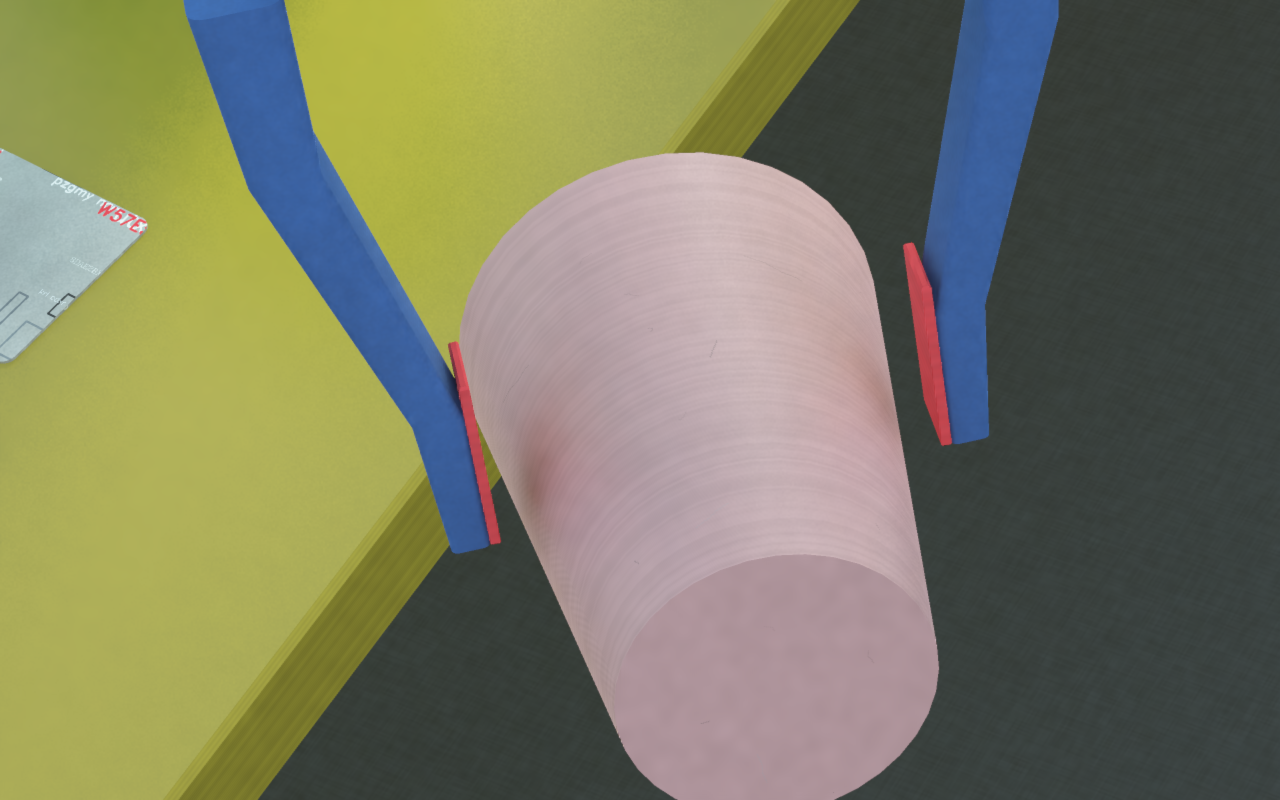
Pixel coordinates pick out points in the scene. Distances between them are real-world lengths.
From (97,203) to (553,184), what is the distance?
116 mm

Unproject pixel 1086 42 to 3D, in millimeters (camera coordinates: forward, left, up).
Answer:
(2073, -202, 162)

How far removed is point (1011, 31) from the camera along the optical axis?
0.689m

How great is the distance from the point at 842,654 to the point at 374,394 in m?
0.396

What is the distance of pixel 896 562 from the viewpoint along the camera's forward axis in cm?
69.8

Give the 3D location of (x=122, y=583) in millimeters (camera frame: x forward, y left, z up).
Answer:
(1056, 119, -42)

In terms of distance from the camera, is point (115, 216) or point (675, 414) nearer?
point (675, 414)

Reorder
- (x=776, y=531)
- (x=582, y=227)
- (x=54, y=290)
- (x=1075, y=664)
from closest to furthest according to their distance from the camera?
(x=776, y=531), (x=582, y=227), (x=54, y=290), (x=1075, y=664)

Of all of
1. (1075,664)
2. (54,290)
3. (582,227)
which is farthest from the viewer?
(1075,664)

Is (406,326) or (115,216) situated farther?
(115,216)

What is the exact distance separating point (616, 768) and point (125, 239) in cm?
74.9

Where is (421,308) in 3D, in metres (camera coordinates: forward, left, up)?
(1.098, 0.052, 0.022)

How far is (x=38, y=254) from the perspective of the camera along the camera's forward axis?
1.131 m

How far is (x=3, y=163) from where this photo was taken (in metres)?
1.154

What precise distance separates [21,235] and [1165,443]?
2.823 feet

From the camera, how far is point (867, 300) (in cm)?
76.1

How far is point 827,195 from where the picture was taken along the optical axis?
203.7cm

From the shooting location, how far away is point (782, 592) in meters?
0.690

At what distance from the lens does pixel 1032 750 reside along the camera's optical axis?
1.816m

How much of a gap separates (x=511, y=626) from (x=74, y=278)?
2.606ft

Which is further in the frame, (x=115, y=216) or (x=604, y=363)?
(x=115, y=216)

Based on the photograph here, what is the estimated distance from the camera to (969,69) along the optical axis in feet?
2.295

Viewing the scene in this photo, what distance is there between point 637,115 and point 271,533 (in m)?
0.150
